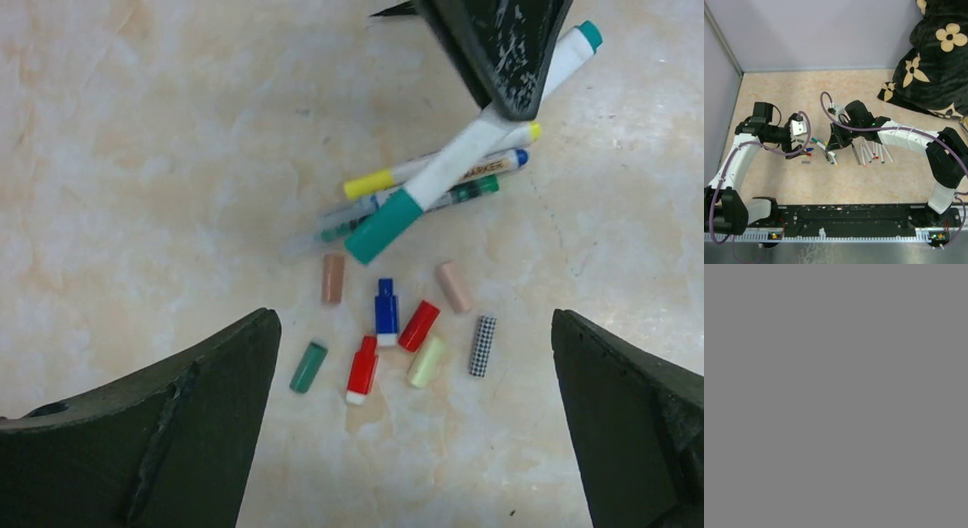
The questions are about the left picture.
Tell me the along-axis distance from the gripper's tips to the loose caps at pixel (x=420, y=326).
Approximately 7 cm.

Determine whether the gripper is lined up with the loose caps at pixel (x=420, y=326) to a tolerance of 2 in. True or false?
False.

